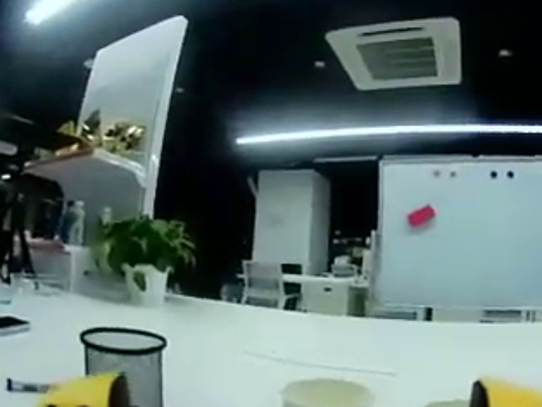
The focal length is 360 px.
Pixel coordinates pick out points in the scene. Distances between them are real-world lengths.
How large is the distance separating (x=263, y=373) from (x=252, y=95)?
3.60m

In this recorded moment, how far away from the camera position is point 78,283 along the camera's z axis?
1.18 meters

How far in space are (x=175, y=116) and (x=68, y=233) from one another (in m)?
3.34

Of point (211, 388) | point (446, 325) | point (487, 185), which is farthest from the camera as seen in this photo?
point (487, 185)

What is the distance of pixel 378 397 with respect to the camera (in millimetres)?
430

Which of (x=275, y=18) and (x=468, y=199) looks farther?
(x=275, y=18)

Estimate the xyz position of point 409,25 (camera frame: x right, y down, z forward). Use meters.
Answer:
(0.916, -1.222, 2.124)

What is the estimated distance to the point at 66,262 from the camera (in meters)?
1.17

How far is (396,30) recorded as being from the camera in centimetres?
221.4

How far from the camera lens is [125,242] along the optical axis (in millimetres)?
1136

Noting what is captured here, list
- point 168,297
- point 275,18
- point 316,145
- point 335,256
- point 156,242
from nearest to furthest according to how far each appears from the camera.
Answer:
point 156,242 < point 168,297 < point 275,18 < point 316,145 < point 335,256

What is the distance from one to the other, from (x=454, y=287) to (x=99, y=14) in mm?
3127

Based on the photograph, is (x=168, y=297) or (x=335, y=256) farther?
(x=335, y=256)

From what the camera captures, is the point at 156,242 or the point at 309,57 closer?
the point at 156,242

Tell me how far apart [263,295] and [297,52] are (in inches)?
92.70

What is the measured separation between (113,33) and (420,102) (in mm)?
3153

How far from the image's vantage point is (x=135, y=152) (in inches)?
61.42

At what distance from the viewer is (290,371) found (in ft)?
1.83

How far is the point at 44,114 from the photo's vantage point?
4052 mm

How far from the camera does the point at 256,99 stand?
3917 mm

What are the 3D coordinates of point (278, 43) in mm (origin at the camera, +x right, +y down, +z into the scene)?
(47, -1349, 2869)

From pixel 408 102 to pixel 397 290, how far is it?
286.3 cm

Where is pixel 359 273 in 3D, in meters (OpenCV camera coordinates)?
(1.432, 1.136, 5.701)
